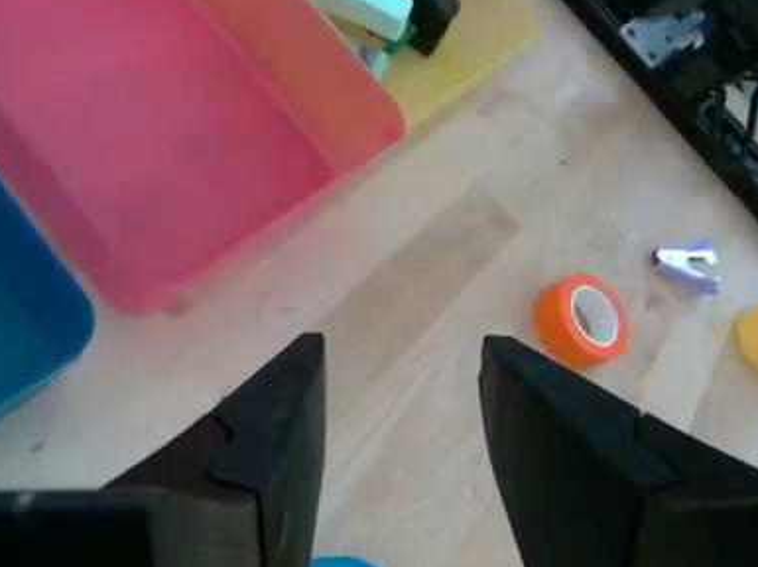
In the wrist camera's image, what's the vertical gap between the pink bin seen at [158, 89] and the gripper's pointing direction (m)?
up 0.012

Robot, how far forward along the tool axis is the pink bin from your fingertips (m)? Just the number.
0.293

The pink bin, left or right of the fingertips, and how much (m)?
left 0.120

